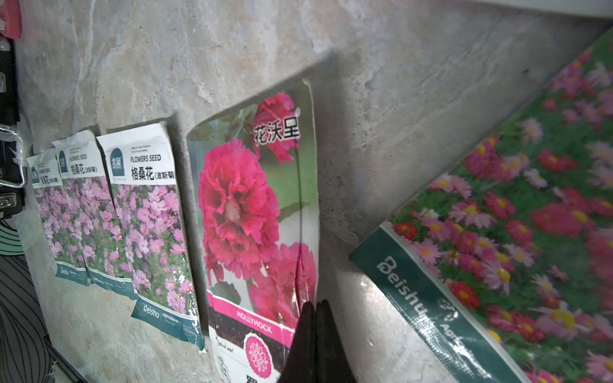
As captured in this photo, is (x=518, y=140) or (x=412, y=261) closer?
(x=518, y=140)

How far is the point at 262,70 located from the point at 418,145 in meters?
0.084

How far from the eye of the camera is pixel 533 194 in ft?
0.230

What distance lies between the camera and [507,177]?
7.3 cm

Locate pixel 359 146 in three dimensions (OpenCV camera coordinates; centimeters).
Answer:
(2.2, -1.8, 9.7)

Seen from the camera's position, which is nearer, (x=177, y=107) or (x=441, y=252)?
(x=441, y=252)

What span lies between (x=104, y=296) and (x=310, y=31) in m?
0.351

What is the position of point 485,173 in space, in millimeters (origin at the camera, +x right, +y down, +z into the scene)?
(61, -5, 75)

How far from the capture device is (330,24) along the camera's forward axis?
0.094m

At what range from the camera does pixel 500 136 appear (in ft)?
0.238

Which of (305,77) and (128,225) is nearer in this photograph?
(305,77)

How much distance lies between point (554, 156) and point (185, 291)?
0.224m

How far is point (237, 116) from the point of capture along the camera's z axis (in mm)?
119

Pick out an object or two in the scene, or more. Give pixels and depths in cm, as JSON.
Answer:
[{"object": "hollyhock packet", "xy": [255, 211], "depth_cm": 12.0}]

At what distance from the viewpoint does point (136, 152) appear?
6.85 inches

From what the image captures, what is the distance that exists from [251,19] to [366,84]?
7.1cm

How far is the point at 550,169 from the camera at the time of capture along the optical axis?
2.64 inches

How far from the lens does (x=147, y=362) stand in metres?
0.239
